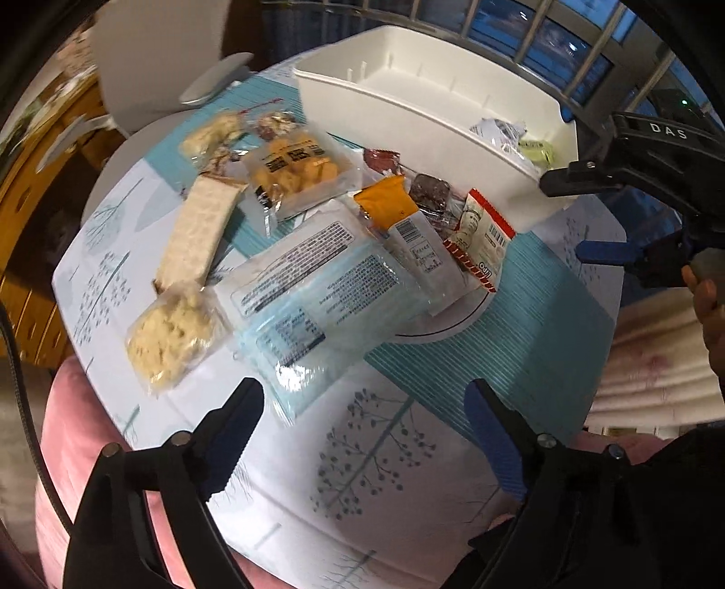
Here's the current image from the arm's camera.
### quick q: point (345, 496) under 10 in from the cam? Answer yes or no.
Yes.

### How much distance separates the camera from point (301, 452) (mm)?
199 mm.

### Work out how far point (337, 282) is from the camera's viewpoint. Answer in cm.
20.8 cm.

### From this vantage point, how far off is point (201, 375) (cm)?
20.9 cm.

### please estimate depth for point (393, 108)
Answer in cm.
20.3 cm.

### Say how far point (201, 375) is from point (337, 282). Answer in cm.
14.2 cm.

